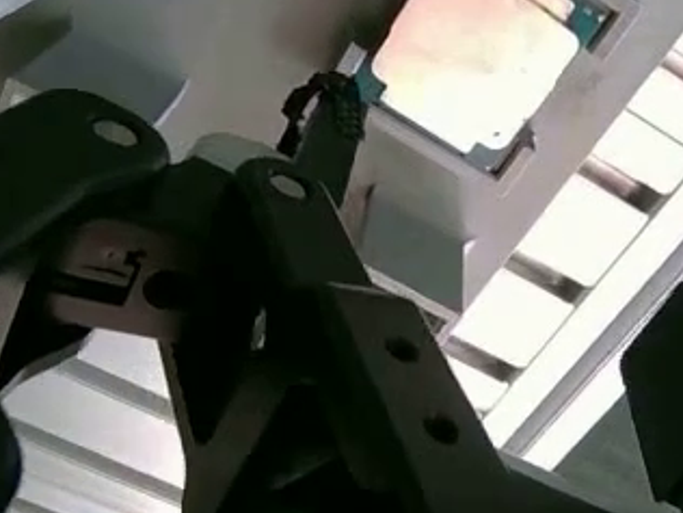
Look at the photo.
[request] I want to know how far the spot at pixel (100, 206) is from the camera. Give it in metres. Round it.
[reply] 0.10 m
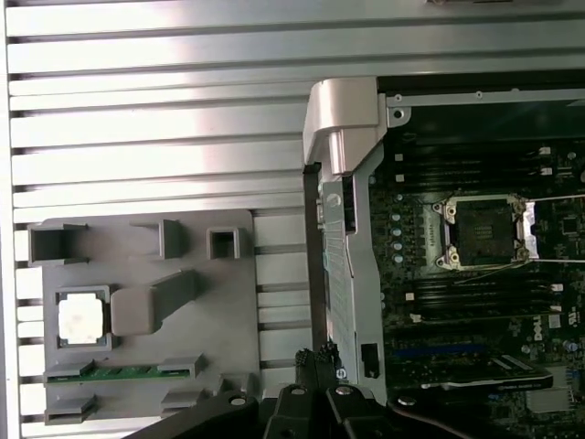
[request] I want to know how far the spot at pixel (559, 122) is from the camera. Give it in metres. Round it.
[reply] 0.31 m
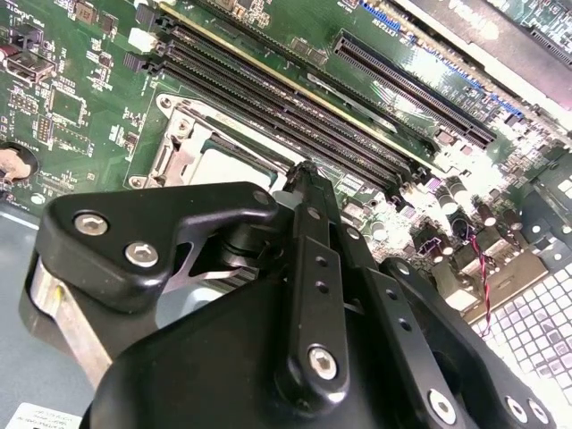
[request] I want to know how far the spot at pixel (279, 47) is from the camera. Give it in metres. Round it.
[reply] 0.16 m
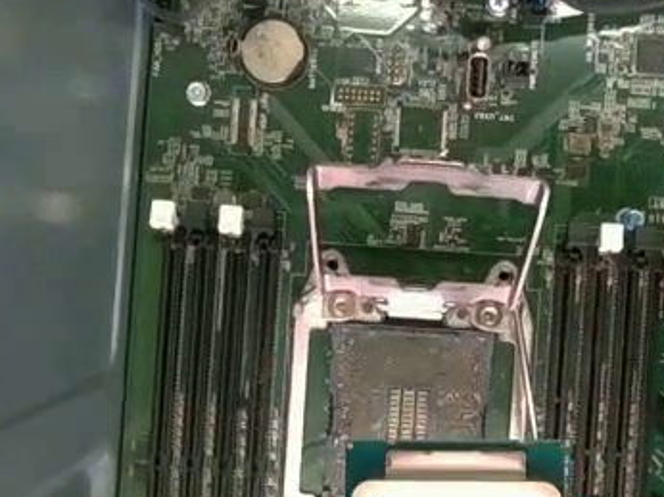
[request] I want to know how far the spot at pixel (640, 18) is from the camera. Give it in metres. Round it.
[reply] 0.24 m
